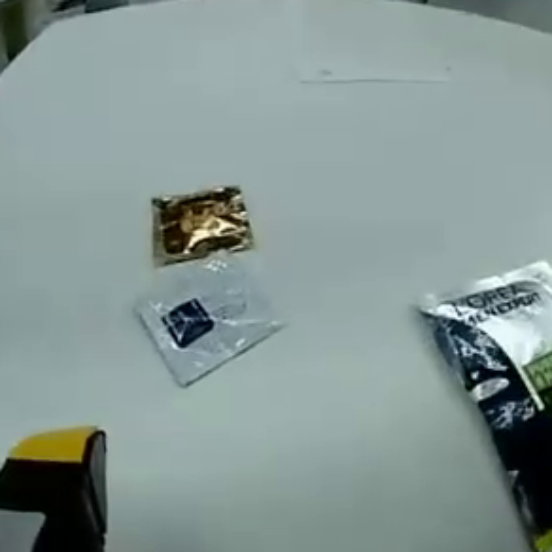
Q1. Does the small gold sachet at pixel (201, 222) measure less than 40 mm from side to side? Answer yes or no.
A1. No

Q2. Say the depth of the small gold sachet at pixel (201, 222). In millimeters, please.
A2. 256 mm

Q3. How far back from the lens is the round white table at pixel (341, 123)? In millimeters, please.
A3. 370 mm

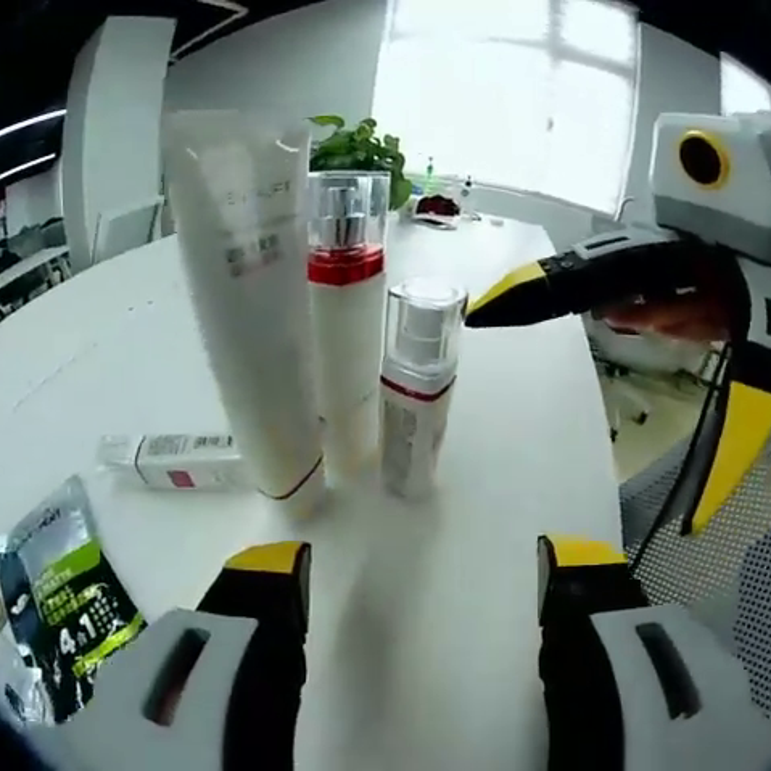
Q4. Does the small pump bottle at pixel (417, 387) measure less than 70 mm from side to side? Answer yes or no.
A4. Yes

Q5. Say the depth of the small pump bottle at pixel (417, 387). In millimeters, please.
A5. 141 mm

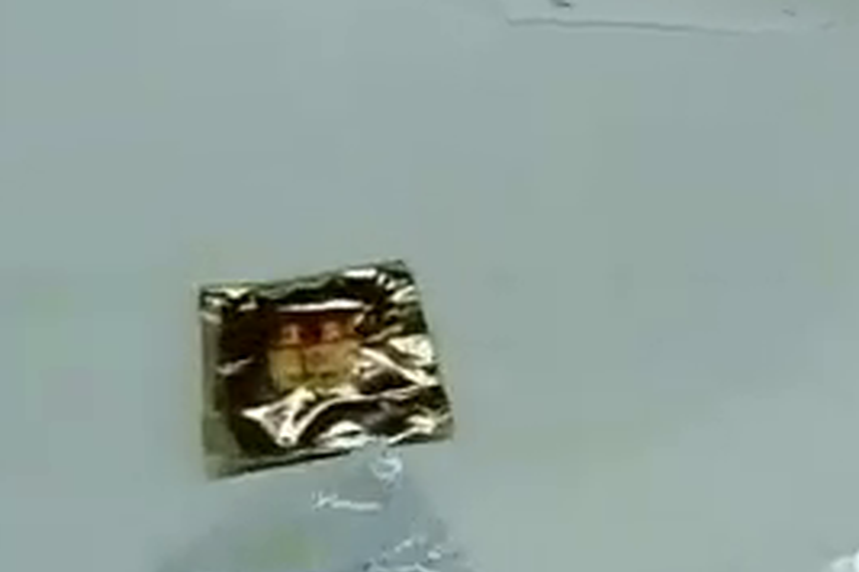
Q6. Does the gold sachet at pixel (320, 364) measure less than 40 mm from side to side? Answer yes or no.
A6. No

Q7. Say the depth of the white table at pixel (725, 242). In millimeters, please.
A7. 228 mm

